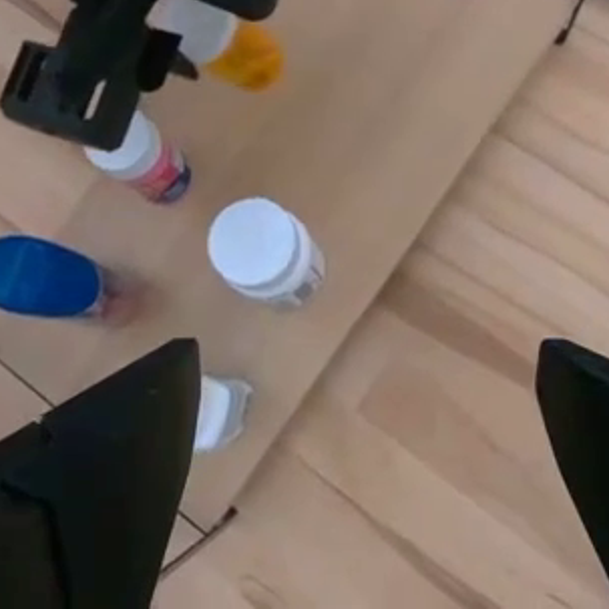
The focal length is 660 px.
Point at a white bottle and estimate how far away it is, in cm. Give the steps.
Pixel: (264, 250)
Edge pixels: (233, 286), (298, 221)
Size in pixels = √((298 − 233)² + (286 − 221)²) = 92 px
True size ≈ 4.4 cm
Distance from the camera = focal length × true size / size in pixels = 660 × 4.4 / 92 = 31.6 cm
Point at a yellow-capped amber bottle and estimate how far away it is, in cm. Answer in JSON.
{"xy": [232, 49], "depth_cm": 36.7}
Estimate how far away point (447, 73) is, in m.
0.42
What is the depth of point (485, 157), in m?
0.45
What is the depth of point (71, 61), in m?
0.26
